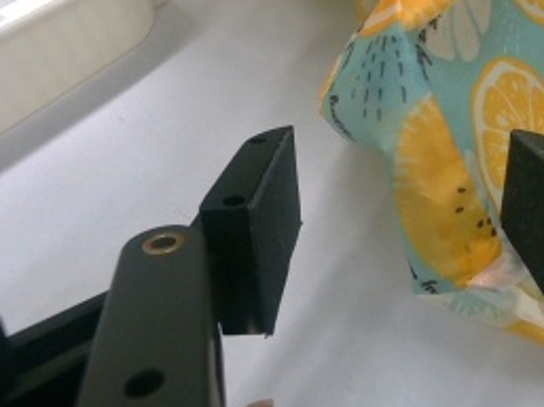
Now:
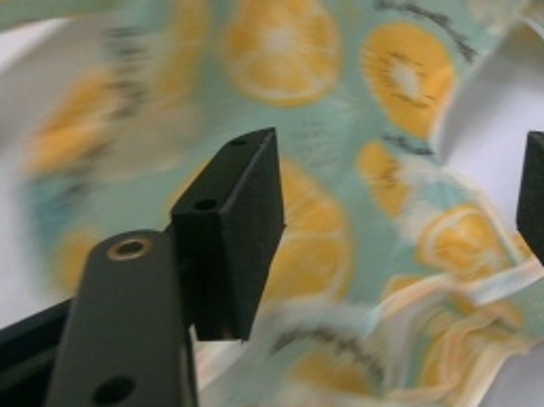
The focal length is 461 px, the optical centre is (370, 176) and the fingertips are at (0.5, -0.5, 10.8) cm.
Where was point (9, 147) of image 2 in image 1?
[196, 38]
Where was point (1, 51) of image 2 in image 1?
out of view
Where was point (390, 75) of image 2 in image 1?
out of view
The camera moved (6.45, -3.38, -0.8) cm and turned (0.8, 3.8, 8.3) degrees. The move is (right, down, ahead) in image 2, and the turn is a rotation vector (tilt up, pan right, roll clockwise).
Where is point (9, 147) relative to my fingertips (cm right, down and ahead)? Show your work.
Match in image 1: (196, 38)
Lens distortion: small
Without the rotation = (196, 38) rotated by (-0.8, -3.8, -8.3) degrees = (143, 70)
Shift in x = 143 − 9 = 134 px
Pixels from centre = 143 − 370 = -227 px
Depth = (focal length × move right − pixels from centre × move ahead) ÷ shift = (461 × 6.45 − (-227) × (-0.8)) ÷ 134 = (2973.45 − 181.6) ÷ 134 = 2791.85 ÷ 134 = 20.8 cm
Right of the camera ≈ -16.5 cm
Down from the camera ≈ -1.3 cm
Offset = (right, down, depth) − fingertips = (-16.5, -1.3, 20.8) − (0.5, -0.5, 10.8) = (-17.0, -0.8, 10.0) cm
Is that point where the fingertips would close? no
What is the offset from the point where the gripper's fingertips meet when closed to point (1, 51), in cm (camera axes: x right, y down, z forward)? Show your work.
Match in image 1: out of view, so can't triangulate
Depth ≈ 23.2 cm
Right of the camera ≈ -18.8 cm
Down from the camera ≈ -6.3 cm
Offset = (right, down, depth) − fingertips = (-18.8, -6.3, 23.2) − (0.5, -0.5, 10.8) = (-19.3, -5.8, 12.4) cm
Is that point where the fingertips would close? no
